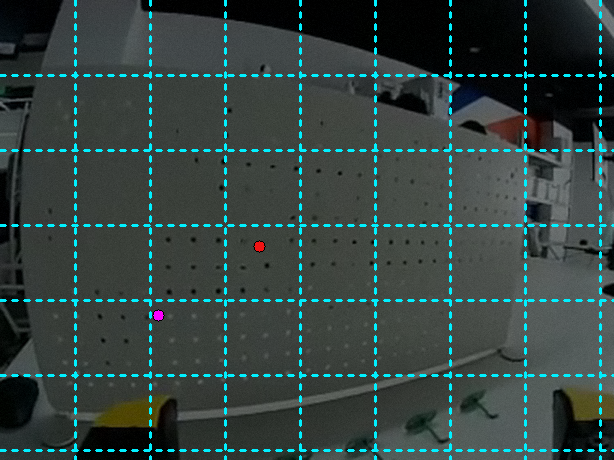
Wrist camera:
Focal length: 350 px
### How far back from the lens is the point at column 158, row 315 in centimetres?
32.2

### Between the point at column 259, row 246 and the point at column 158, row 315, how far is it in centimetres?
12.8

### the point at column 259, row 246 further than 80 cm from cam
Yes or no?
no

